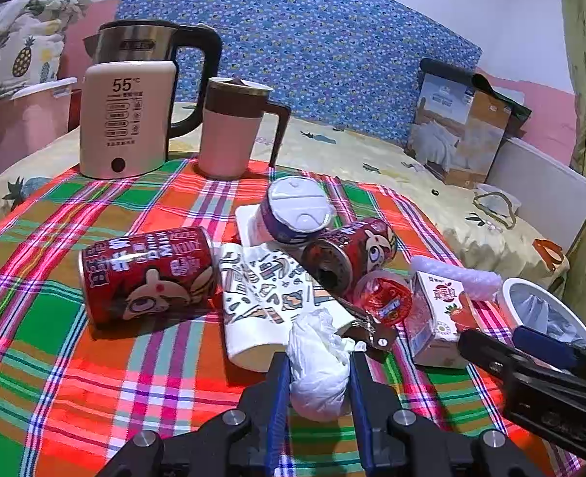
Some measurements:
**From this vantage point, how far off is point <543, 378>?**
I'd say 10cm.

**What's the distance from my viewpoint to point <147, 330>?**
About 16cm.

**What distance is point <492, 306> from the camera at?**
Close to 27cm.

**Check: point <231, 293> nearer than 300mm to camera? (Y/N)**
Y.

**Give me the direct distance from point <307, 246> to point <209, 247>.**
Around 7cm.

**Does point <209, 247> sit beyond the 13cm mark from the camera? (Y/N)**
Y.

